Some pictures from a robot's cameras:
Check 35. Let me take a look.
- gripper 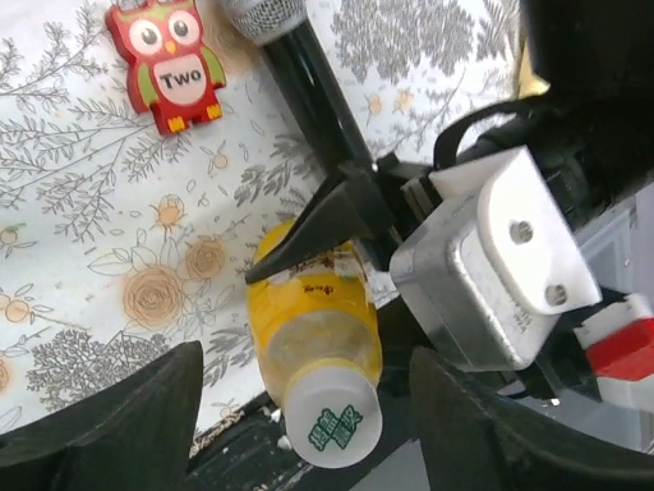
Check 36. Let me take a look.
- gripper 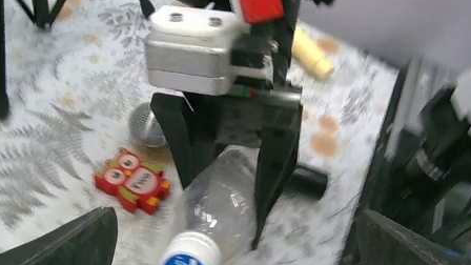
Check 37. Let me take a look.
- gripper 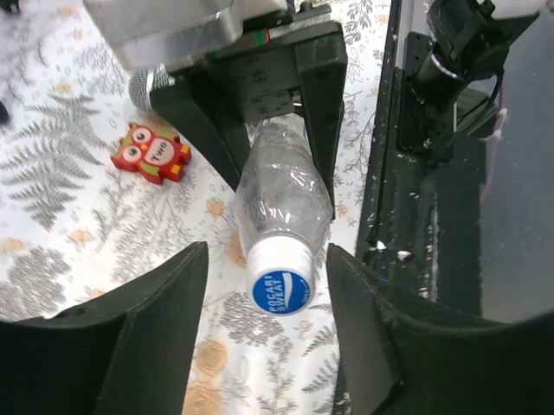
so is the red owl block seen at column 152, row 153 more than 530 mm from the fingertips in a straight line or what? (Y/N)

N.

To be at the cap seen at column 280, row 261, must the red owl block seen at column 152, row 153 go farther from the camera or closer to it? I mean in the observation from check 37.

Closer.

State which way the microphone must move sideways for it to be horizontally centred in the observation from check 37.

Right.

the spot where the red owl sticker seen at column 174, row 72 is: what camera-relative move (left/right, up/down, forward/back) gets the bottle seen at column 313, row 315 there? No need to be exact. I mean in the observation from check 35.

Left by 78 mm / up by 134 mm / forward by 88 mm.

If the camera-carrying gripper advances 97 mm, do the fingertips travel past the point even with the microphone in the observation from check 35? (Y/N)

N.

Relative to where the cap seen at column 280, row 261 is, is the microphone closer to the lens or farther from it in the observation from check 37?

Farther.

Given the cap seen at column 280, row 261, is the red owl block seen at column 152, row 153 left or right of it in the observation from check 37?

Left.

